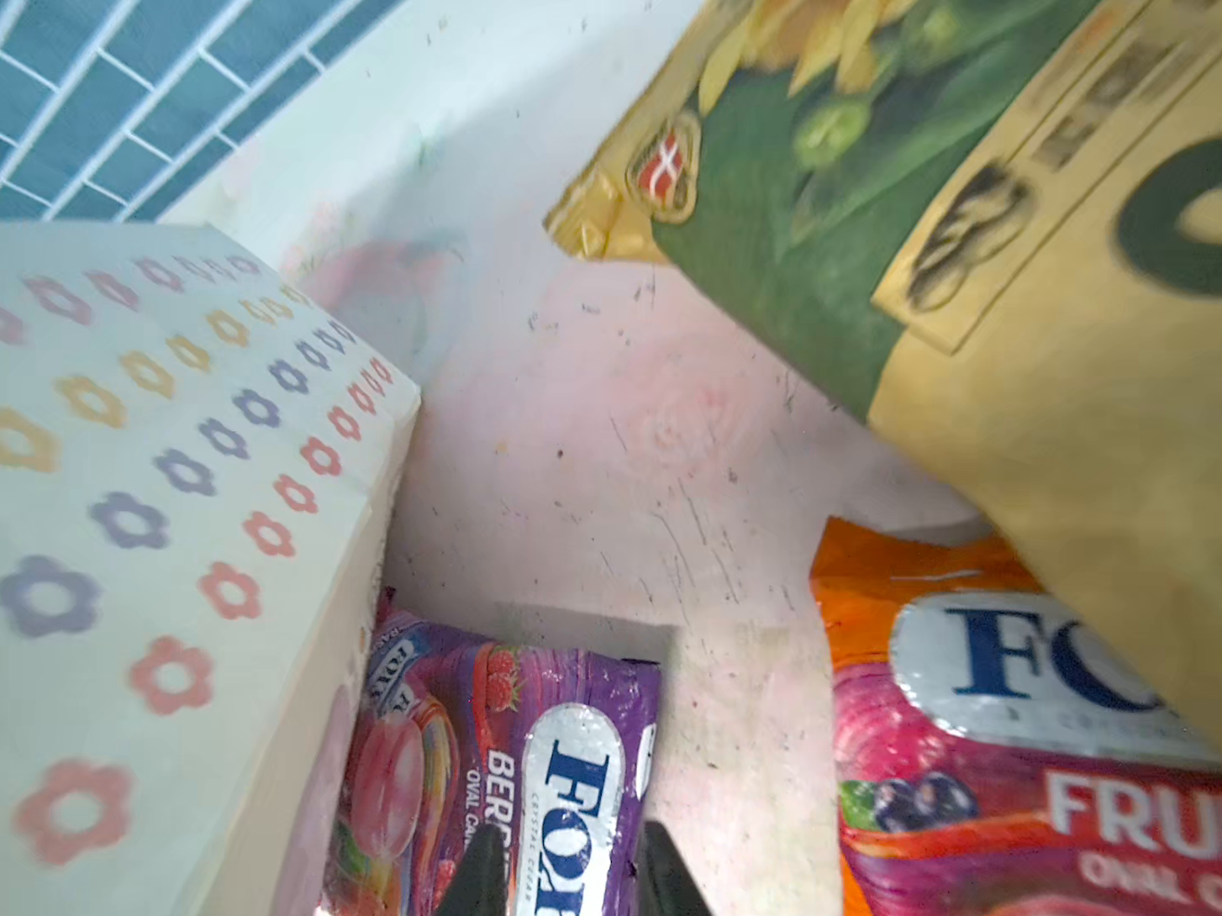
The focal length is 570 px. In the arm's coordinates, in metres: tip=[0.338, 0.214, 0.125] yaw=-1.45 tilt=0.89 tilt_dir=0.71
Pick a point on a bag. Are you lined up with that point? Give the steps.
Bag: at (1071, 866)
Where the gripper would land, going straight down: (749, 767)
Gap right in the image ≈ 0.073 m
Gap up in the image ≈ -0.009 m
Image right, in the arm's axes = (cos(yaw), sin(yaw)) = (cos(-1.45), sin(-1.45)) = (0.121, -0.993)
Image up, in the arm's axes = (-sin(yaw), cos(yaw)) = (0.993, 0.121)
Move = gap right · image right + gap up · image up = 0.073 · (0.121, -0.993) + (-0.009) · (0.993, 0.121) = (0.000, -0.074) m
Target = tip + move = (0.338, 0.214) + (0.000, -0.074) = (0.338, 0.140) m
Length of the move = √(0.000² + (-0.074)²) = 0.074 m
Lined up (within 0.02 m)? 0.074 ≥ 0.02, so no
